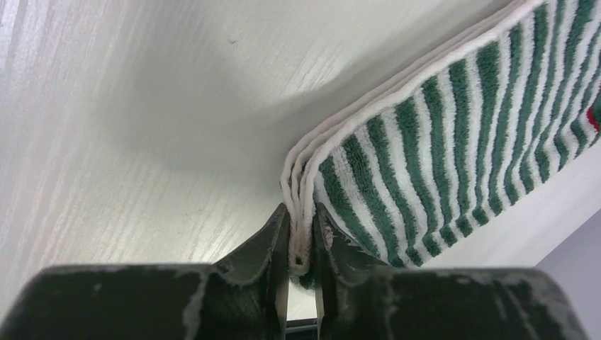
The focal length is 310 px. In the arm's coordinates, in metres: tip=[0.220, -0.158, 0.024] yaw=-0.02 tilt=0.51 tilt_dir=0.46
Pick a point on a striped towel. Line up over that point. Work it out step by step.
Striped towel: at (431, 155)
Spot straight below the gripper: (284, 185)
Gap right in the image ≈ 0.092 m
Gap up in the image ≈ -0.002 m
Image right, in the arm's axes = (cos(yaw), sin(yaw)) = (cos(-0.02), sin(-0.02)) = (1.000, -0.020)
Image up, in the arm's axes = (-sin(yaw), cos(yaw)) = (0.020, 1.000)
Move = gap right × image right + gap up × image up = 0.092 × (1.000, -0.020) + (-0.002) × (0.020, 1.000) = (0.092, -0.004) m
Goal = tip + move = (0.220, -0.158) + (0.092, -0.004) = (0.312, -0.162) m
Length of the move = √(0.092² + (-0.004)²) = 0.092 m
Lined up to begin with (within 0.02 m)? 0.092 ≥ 0.02, so no
